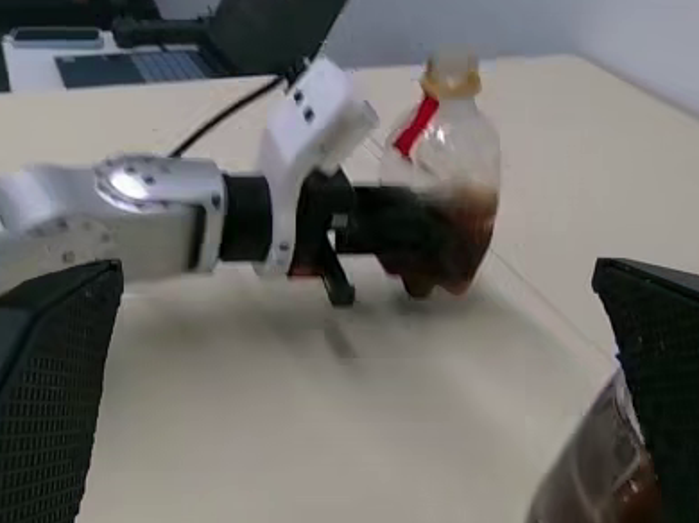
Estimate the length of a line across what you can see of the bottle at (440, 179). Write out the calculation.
True size ≈ 14.0 cm
Edges: (440, 54), (440, 285)
Apparent size = 285 - 54 = 231 px
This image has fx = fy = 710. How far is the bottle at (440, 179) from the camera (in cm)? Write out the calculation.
Distance = focal length * true size / apparent size = 710 * 14.0 / 231 = 43.0 cm
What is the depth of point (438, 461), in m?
0.349
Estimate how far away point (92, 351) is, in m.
0.091
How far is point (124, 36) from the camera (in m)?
1.046
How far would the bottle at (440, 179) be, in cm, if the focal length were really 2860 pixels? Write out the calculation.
Distance = focal length * true size / apparent size = 2860 * 14.0 / 231 = 173.3 cm
